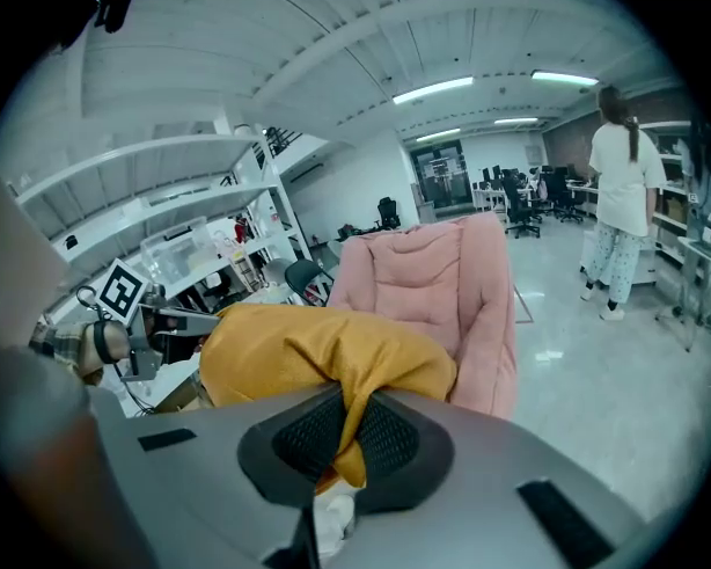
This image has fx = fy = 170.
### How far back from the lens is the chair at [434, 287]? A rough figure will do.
The depth is 0.62 m.

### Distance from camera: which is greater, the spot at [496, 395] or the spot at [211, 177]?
The spot at [211, 177].

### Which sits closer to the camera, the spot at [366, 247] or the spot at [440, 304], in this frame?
The spot at [440, 304], by the look of it.

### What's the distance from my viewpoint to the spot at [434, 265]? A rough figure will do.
Roughly 0.61 m.

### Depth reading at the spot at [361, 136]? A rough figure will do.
Roughly 3.58 m.

